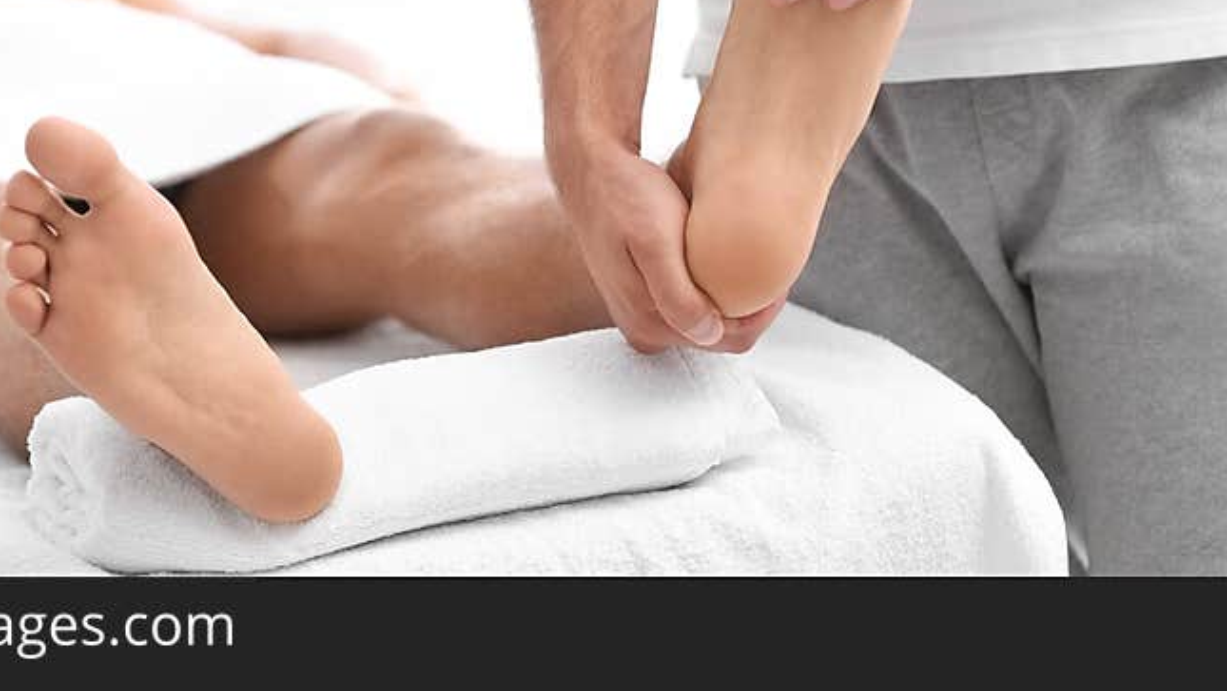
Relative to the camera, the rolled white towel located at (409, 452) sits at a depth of 184 centimetres.
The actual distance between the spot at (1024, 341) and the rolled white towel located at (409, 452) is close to 40 centimetres.
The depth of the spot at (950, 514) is 189 centimetres.
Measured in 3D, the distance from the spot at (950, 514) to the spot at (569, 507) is 21 centimetres.
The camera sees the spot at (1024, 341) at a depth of 202 centimetres.
